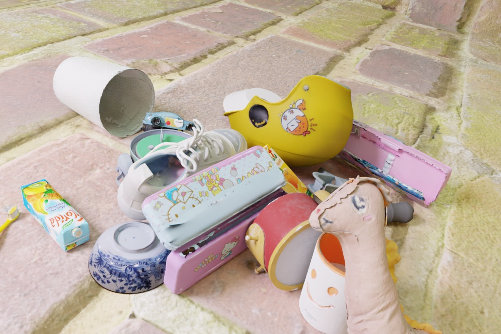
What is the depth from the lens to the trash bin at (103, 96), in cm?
83.3
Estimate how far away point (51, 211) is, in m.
0.572
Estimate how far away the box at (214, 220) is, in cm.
56.5
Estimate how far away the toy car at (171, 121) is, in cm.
77.0
